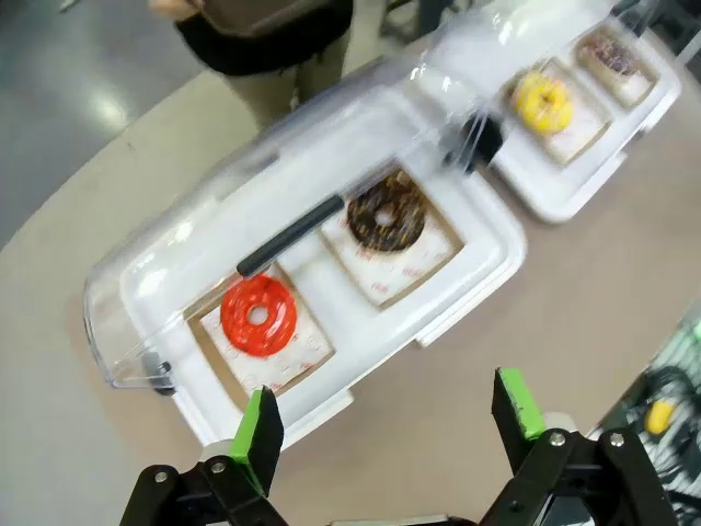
Query: Need to know the nearer one: the spot at pixel (265, 409) or the spot at pixel (206, 101).
Result: The spot at pixel (265, 409).
Query: I want to know how far the spot at pixel (485, 193) is from the camera. I need it in m.
Result: 0.461 m.
Query: The spot at pixel (265, 409) is how far from the spot at pixel (206, 101)? I need it in m.
Result: 1.712 m.
Query: What's the z-distance of the spot at pixel (553, 429) from the camera? I need it in m.
Result: 0.094 m.
Query: Along the viewing direction, how far away is the spot at pixel (644, 197)? I need it in m.
Result: 0.481 m.
